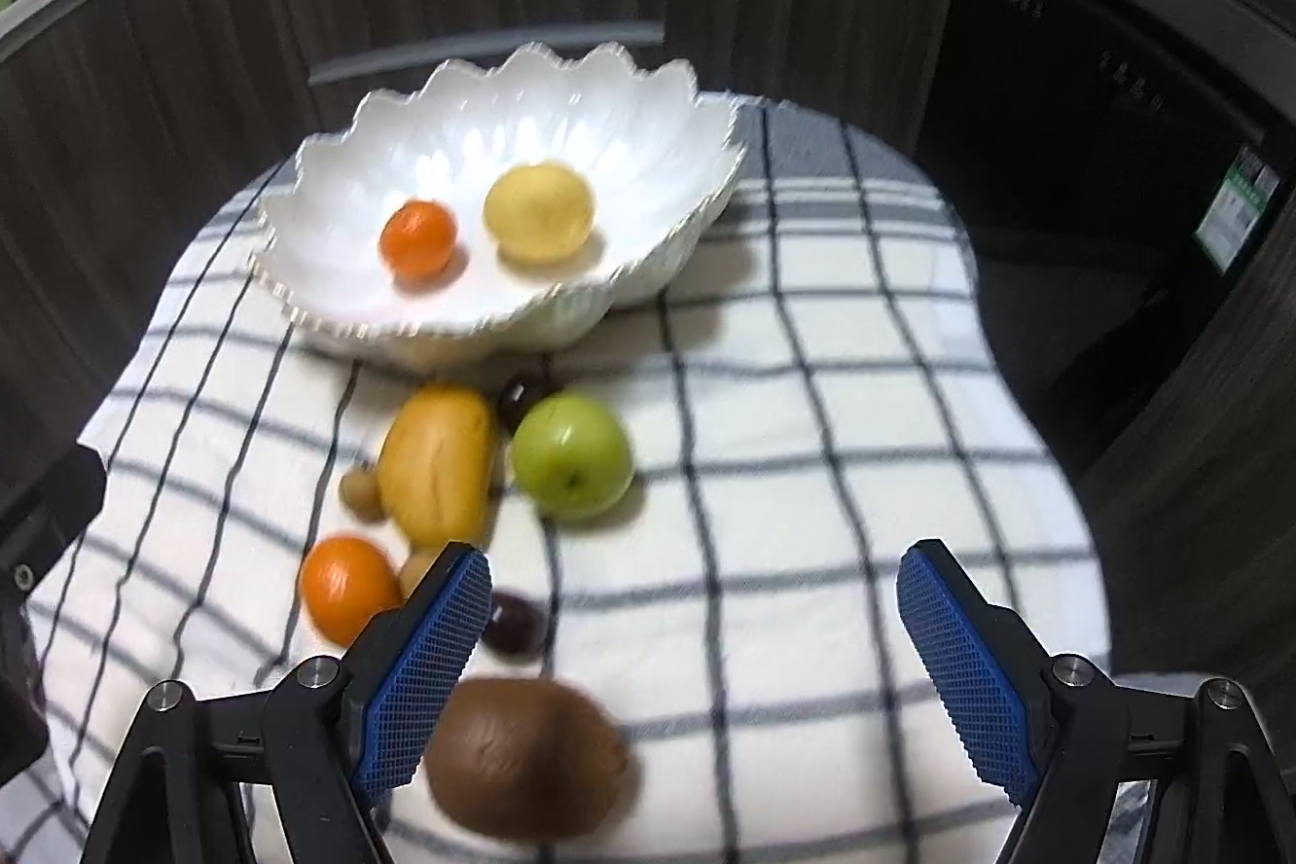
What's the grasp width for the green apple at x=573, y=461 (inches)?
approximately 1.7 inches
